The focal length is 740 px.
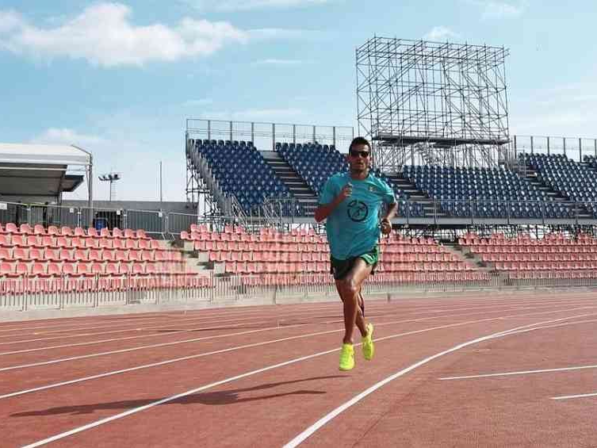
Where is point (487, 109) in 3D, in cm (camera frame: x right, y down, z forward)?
(1322, -805, 5172)

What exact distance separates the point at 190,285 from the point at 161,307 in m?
1.48

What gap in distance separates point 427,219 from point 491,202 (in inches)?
147

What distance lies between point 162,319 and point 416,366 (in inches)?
399

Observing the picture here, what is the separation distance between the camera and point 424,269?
2984 cm

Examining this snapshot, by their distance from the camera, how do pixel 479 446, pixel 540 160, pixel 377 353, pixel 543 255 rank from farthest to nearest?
pixel 540 160, pixel 543 255, pixel 377 353, pixel 479 446

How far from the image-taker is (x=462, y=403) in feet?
16.7

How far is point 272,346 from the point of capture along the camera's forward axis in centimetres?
926

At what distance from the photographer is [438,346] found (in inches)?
357

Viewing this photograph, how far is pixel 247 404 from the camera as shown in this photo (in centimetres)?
516

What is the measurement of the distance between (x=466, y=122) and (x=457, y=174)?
6.71m

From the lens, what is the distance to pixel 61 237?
809 inches

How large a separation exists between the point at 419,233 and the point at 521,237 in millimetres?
5605

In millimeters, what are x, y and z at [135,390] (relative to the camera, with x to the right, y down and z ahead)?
(-1295, 1321, 5932)

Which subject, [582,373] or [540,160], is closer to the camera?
[582,373]

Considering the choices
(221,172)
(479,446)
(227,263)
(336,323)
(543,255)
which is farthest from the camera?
(221,172)

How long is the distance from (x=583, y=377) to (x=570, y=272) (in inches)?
1087

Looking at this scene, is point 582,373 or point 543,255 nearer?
point 582,373

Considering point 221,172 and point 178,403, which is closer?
point 178,403

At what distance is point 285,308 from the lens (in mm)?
20689

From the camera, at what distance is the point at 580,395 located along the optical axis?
5.30m

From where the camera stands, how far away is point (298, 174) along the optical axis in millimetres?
43016

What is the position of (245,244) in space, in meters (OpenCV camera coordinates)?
(-1.92, 0.74, 26.91)
